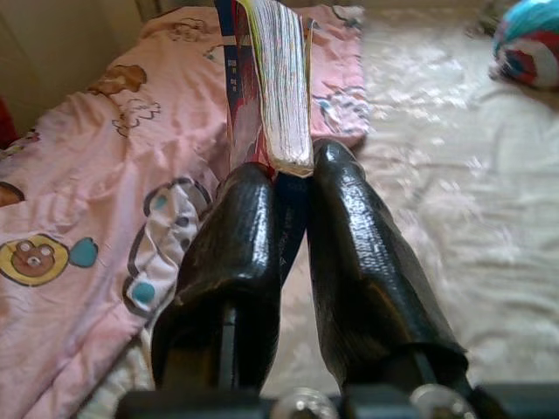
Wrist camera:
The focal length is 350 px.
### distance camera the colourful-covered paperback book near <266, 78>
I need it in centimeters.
Roughly 9.5 centimeters

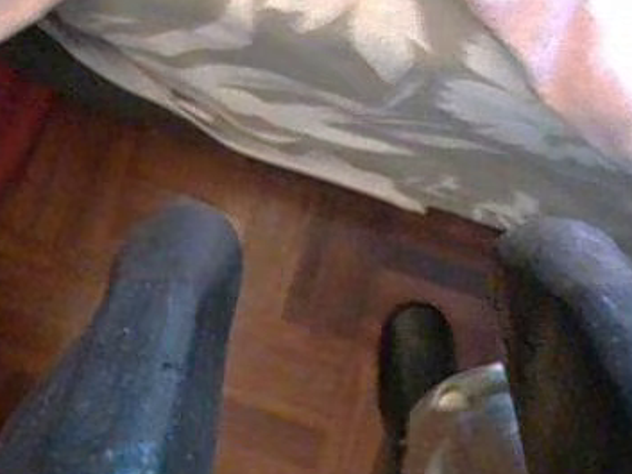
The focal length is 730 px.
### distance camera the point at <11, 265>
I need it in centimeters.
Roughly 67.4 centimeters

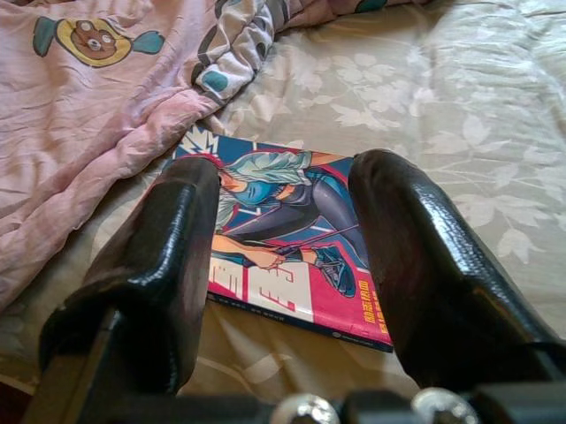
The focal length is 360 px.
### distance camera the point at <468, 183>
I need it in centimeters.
Roughly 30.7 centimeters

